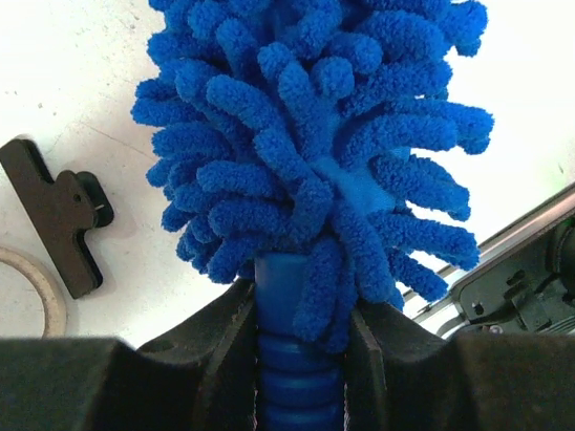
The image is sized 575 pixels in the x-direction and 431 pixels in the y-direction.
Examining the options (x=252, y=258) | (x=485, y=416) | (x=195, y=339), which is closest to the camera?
(x=485, y=416)

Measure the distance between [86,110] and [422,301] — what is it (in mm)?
252

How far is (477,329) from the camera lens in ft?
0.899

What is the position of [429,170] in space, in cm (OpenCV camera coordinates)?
(3.5, -1.1, 9.9)

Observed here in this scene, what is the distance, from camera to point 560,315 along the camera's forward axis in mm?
278

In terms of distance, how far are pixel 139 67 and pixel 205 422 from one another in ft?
0.846

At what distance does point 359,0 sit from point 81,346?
83 mm

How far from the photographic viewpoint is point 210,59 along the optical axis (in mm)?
97

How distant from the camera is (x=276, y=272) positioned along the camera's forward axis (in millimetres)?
98

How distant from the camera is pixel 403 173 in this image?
0.095 m

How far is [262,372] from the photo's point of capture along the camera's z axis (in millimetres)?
101

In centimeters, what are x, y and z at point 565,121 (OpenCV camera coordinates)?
(20.8, -7.1, 29.8)

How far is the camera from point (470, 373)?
0.037 metres

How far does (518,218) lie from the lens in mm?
291

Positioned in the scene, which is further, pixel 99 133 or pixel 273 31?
pixel 99 133

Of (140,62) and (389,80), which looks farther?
(140,62)

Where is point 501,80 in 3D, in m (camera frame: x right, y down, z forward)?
(0.156, -0.099, 0.294)

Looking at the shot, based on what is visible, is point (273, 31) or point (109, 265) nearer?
point (273, 31)

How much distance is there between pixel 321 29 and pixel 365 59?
0.011m

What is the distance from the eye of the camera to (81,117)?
0.858ft

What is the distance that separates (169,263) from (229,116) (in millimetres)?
186

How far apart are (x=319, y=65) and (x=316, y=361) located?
0.066 metres

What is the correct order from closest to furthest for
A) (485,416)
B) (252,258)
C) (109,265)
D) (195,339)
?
(485,416), (195,339), (252,258), (109,265)
